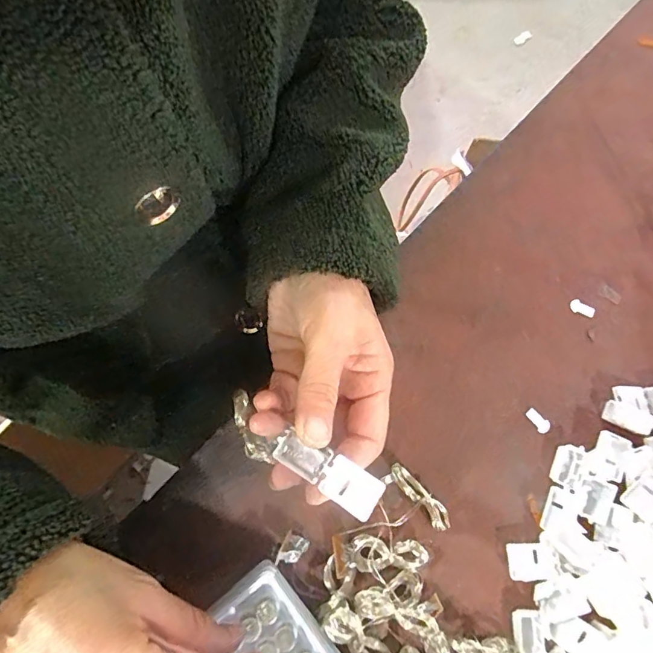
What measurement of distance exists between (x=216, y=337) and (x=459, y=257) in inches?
7.93

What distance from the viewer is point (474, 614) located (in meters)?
0.282

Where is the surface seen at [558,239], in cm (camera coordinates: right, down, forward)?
(17.4, -6.5, 34.9)

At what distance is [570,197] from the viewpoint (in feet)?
1.192

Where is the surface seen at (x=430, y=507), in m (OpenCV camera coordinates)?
(0.063, 0.109, 0.282)

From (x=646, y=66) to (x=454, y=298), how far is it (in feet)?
0.936

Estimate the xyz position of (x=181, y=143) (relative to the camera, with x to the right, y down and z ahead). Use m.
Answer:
(-0.060, -0.076, 0.192)

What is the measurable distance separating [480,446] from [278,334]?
152mm

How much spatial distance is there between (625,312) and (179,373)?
34.4cm

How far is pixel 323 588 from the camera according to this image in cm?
27.8

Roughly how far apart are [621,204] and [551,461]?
0.207 meters

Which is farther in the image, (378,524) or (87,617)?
(378,524)

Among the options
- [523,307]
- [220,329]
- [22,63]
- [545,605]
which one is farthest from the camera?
[220,329]

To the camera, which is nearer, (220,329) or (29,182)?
(29,182)

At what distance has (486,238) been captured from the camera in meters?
0.344

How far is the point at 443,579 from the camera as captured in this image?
0.286 meters

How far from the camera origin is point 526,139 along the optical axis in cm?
37.2

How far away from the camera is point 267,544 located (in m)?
0.283

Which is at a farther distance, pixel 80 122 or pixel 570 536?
pixel 570 536

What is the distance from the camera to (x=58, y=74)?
0.153m

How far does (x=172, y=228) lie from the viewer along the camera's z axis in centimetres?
23.5

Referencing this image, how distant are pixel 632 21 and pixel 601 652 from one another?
1.592ft

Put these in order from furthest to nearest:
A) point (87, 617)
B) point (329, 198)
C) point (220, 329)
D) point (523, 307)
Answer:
point (220, 329), point (523, 307), point (329, 198), point (87, 617)
